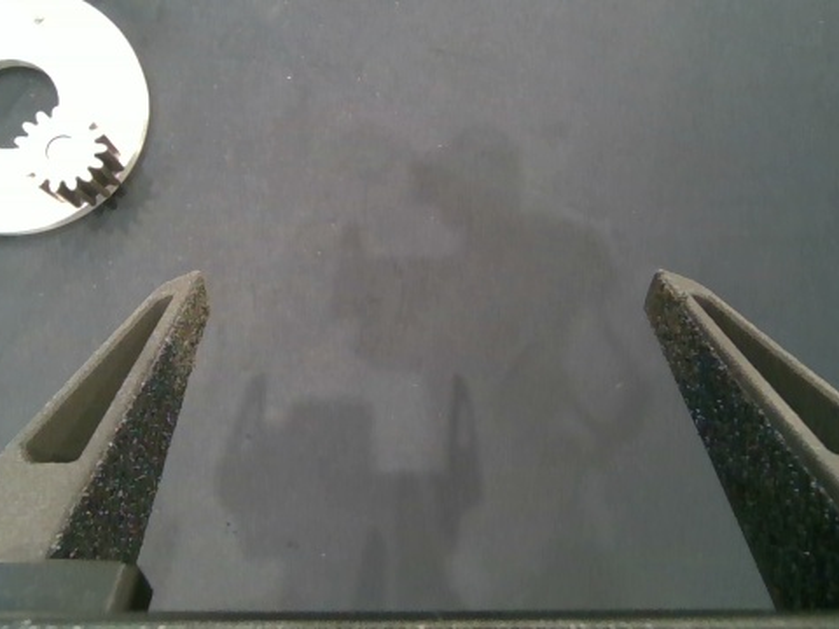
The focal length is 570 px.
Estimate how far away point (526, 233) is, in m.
0.31
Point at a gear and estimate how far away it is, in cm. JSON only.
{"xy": [70, 149], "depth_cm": 28.5}
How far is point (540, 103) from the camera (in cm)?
32.6
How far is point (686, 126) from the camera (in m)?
0.33
